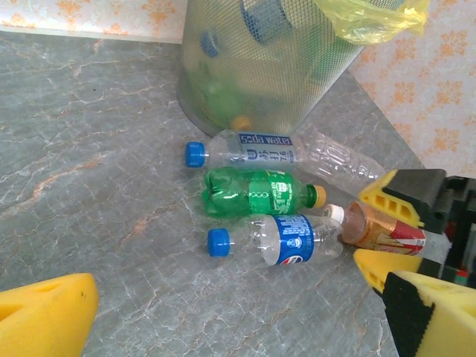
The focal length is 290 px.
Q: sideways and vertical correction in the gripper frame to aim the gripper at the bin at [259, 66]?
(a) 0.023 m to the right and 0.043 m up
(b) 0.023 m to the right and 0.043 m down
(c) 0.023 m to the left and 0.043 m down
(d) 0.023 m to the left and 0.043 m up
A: a
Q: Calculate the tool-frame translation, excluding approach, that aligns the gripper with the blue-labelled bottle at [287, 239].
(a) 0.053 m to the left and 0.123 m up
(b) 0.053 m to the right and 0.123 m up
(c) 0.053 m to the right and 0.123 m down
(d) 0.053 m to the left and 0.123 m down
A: c
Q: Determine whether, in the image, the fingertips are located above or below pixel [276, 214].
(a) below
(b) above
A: a
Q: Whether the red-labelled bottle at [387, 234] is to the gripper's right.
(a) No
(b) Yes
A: b
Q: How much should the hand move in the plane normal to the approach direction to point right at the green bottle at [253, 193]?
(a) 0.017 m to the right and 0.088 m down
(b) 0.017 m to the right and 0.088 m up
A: a
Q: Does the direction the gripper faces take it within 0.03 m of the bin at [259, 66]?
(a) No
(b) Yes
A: a
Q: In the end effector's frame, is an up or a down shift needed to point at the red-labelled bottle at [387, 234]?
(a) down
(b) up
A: a
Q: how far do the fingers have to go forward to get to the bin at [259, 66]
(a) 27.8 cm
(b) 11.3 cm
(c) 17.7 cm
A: a
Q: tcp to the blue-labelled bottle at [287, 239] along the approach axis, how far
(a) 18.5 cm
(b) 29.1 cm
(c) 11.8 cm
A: a
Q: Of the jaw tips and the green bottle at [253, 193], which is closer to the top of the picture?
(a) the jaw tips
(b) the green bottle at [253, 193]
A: b
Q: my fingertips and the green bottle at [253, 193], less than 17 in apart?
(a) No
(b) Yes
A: b
